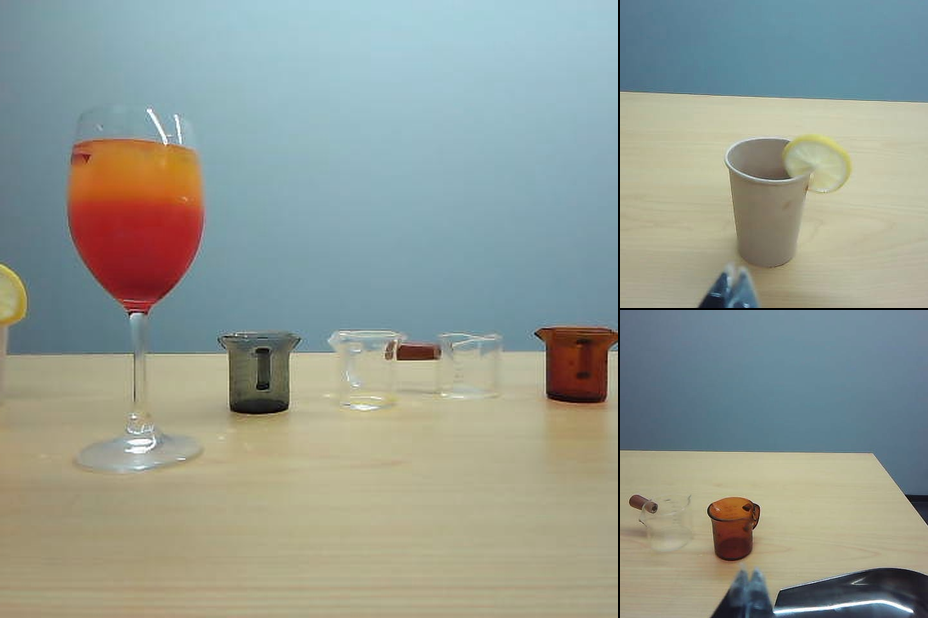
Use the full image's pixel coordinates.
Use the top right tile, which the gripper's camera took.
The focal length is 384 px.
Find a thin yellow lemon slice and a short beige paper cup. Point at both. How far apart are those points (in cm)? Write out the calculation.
Thin yellow lemon slice: pixel (817, 163), depth: about 29.1 cm
Short beige paper cup: pixel (769, 206), depth: about 29.1 cm
Offset across the image: about 4.9 cm
Depth offset = 29.1 - 29.1 = 0.0 cm
Straight-line distance = sqrt(offset across the image^2 + depth offset^2) = sqrt(4.9^2 + 0.0^2) = 4.9 cm
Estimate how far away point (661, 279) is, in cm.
31.3
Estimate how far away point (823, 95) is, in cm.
72.8
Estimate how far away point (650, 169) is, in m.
0.471
